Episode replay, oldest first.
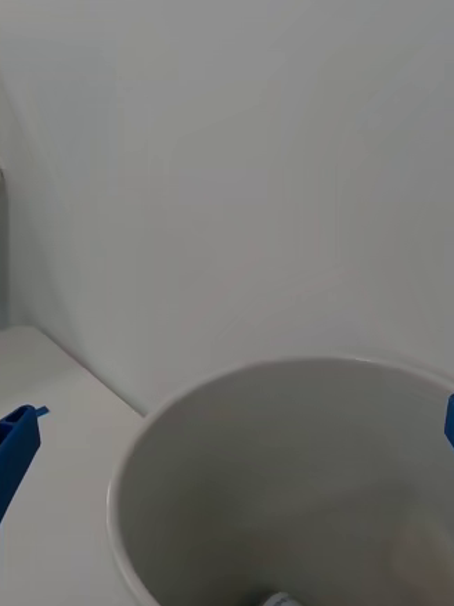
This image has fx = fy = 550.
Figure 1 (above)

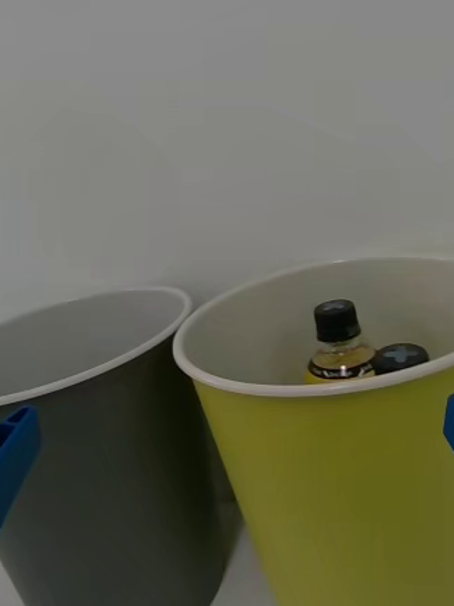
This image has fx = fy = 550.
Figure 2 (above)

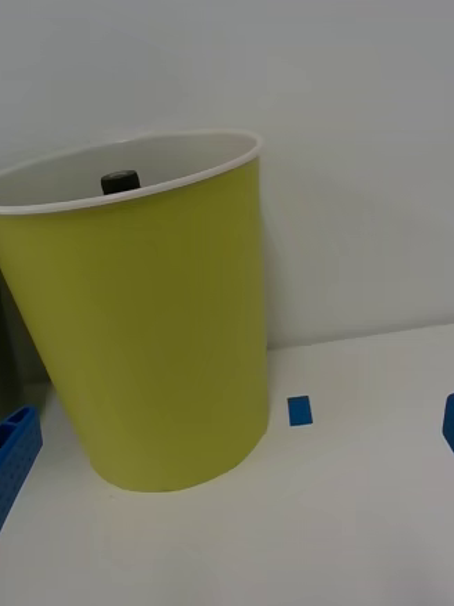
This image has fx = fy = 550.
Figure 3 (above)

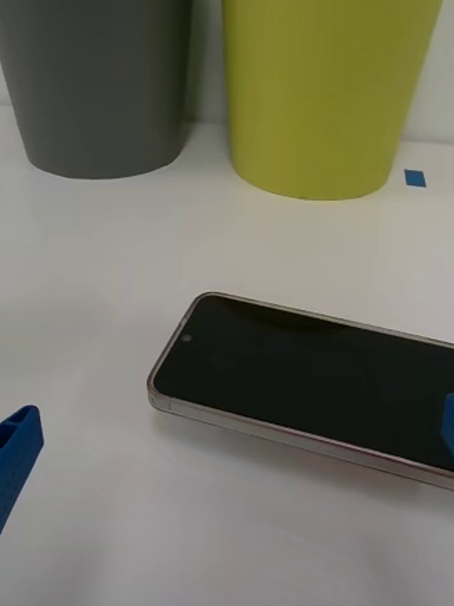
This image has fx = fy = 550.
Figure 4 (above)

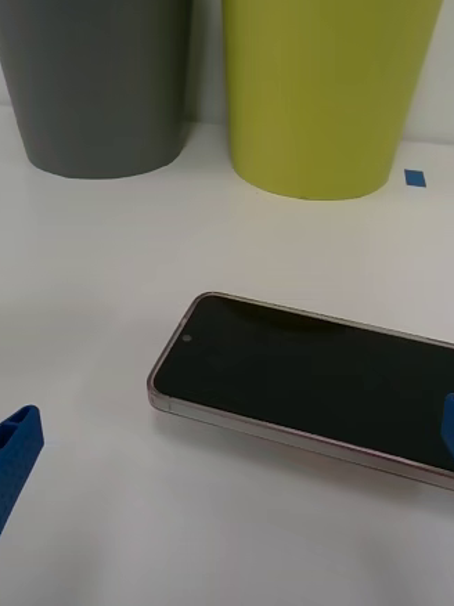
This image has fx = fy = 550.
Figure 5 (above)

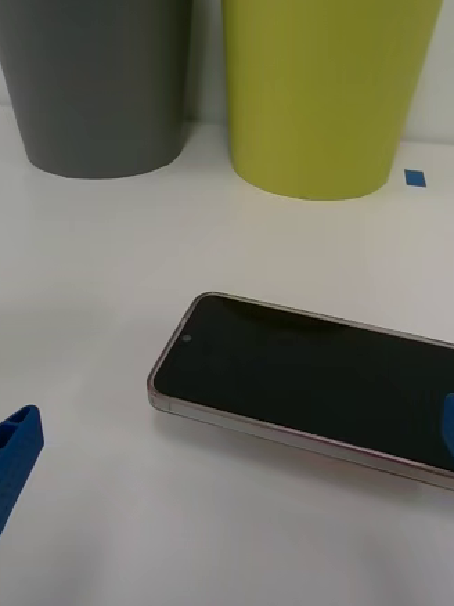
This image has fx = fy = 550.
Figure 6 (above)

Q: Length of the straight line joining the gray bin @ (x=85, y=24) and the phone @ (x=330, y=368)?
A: 329 millimetres
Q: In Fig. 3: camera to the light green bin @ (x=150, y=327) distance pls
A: 339 millimetres
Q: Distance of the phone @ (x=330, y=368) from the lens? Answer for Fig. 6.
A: 259 millimetres
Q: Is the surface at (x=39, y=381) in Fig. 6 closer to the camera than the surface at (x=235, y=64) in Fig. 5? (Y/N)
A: Y
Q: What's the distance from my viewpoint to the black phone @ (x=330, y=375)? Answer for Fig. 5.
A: 255 millimetres
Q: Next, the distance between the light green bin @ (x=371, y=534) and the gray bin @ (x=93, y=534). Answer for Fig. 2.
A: 185 millimetres
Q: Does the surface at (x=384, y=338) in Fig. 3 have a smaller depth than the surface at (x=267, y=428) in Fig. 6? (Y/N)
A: N
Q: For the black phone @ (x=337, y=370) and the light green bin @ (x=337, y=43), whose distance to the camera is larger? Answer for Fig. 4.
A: The light green bin
